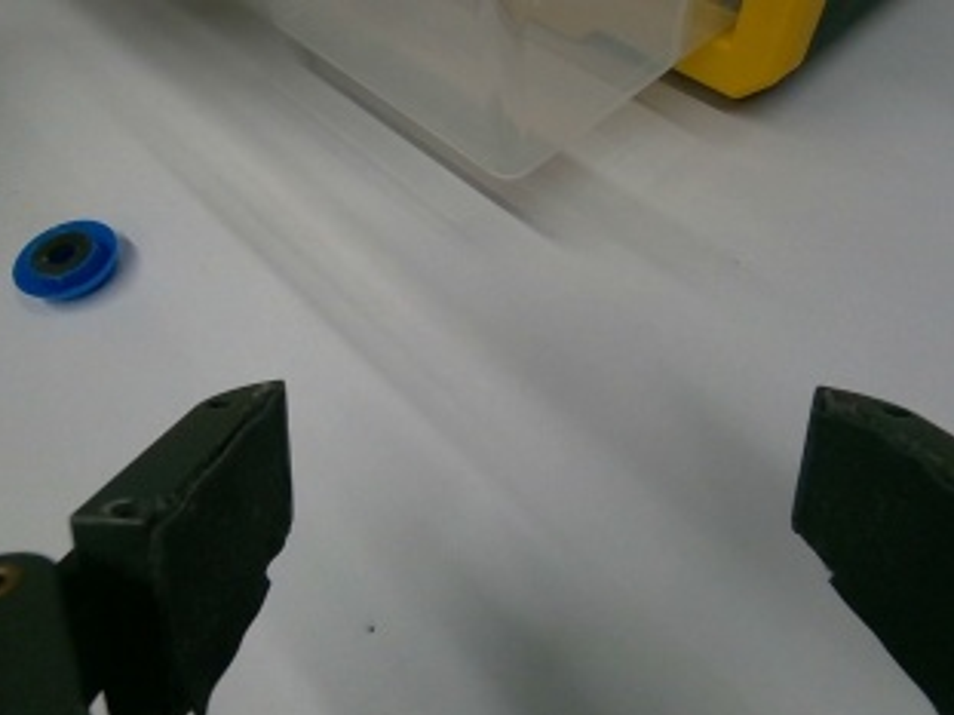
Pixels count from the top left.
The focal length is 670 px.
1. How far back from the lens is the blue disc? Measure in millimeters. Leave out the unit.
189
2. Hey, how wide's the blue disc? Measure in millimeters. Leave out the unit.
29
